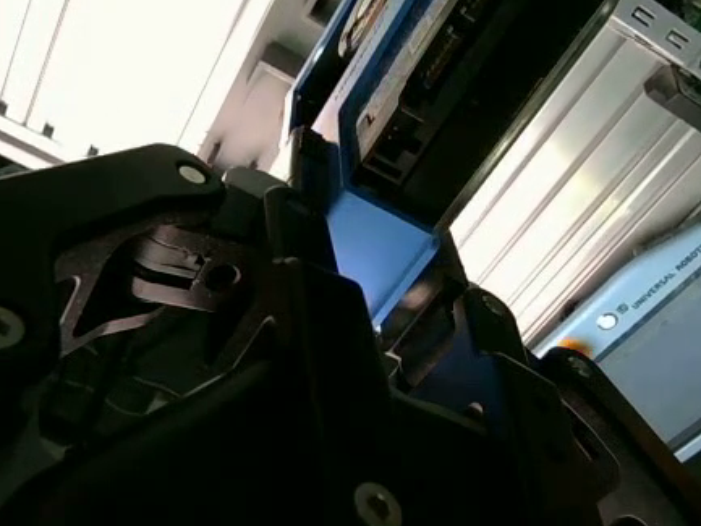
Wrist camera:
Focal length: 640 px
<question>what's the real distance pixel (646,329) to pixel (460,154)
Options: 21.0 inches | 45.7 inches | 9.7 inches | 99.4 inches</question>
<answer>21.0 inches</answer>
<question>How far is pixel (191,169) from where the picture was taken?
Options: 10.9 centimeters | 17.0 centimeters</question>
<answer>10.9 centimeters</answer>
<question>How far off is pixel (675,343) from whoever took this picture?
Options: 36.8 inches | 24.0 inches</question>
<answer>24.0 inches</answer>
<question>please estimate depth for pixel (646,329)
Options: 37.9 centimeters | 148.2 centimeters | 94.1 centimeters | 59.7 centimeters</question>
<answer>59.7 centimeters</answer>
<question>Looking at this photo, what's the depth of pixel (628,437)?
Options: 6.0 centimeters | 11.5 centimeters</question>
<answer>11.5 centimeters</answer>
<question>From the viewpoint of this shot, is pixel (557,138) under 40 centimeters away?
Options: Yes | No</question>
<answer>No</answer>
